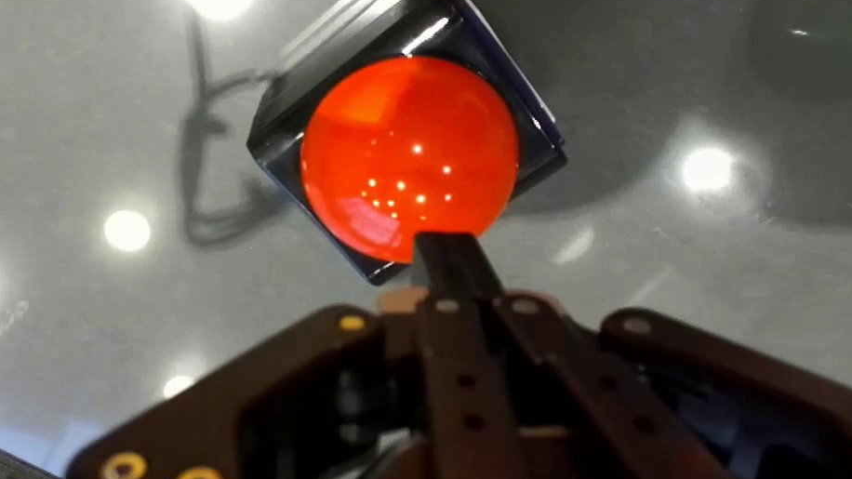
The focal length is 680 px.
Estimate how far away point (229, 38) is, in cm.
34.7
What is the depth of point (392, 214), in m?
0.273
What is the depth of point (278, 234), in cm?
39.8
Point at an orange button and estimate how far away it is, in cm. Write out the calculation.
Location: (411, 150)
Edges: (307, 195), (510, 115)
Size in the image = √((510 - 307)² + (195 - 115)²) = 218 px
Real size ≈ 8.7 cm
Depth = focal length · real size / size in the image = 680 · 8.7 / 218 = 27.1 cm
